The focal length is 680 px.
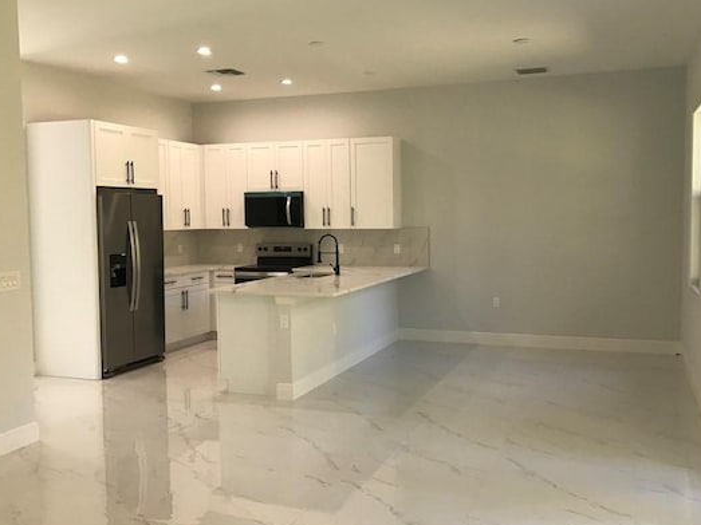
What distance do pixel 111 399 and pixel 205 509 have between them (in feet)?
8.10

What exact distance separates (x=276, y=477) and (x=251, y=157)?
5.09 metres

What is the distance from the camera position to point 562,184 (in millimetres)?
7301

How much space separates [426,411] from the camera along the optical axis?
5.02 meters

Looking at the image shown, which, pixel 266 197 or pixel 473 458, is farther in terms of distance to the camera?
pixel 266 197

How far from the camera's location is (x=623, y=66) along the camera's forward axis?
675 cm

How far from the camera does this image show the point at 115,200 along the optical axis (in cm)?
632

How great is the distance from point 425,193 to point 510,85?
1.51 metres

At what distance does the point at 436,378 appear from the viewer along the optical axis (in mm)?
6062

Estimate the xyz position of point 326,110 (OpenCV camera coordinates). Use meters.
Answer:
(-0.29, -1.83, 8.20)

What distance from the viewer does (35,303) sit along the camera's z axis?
639 centimetres

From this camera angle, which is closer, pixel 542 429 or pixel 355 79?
pixel 542 429

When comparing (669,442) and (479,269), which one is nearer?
(669,442)

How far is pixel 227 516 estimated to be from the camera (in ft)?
10.9

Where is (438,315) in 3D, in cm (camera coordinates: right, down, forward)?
(103, 62, 787)

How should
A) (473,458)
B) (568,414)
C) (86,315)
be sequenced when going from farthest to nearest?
(86,315) > (568,414) > (473,458)

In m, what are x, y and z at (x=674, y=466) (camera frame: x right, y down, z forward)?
(1.87, 1.18, 3.86)

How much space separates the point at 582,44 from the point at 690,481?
3804 mm

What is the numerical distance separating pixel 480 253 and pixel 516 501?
4489 mm

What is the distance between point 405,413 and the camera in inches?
196

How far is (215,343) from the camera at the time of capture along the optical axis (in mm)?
7913

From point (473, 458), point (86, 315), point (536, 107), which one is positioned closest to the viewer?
point (473, 458)

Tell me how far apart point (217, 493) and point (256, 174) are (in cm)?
513
